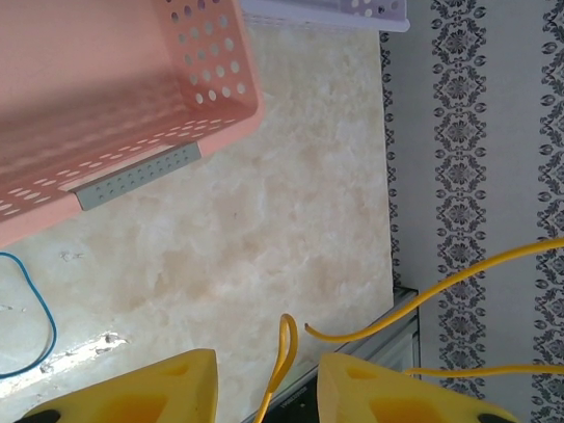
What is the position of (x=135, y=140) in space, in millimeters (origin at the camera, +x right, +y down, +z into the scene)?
(-107, -52, 296)

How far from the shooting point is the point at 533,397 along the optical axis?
23.35 inches

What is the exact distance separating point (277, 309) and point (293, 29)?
29.4 centimetres

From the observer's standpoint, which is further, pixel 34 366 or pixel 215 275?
pixel 215 275

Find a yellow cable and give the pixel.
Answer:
(282,360)

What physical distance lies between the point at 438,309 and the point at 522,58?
14.83 inches

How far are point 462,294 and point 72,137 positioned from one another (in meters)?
0.577

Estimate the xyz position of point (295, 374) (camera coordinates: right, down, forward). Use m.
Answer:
(0.015, 0.187, 0.464)

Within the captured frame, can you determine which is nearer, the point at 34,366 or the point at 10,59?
the point at 10,59

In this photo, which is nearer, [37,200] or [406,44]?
[37,200]

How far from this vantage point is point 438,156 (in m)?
0.611

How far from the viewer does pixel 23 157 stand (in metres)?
0.250

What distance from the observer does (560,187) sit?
0.517 m

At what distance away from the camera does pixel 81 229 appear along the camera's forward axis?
11.07 inches

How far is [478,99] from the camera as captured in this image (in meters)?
0.560

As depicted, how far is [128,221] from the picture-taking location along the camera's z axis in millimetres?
307

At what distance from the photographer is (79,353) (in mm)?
284

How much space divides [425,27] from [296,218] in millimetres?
354
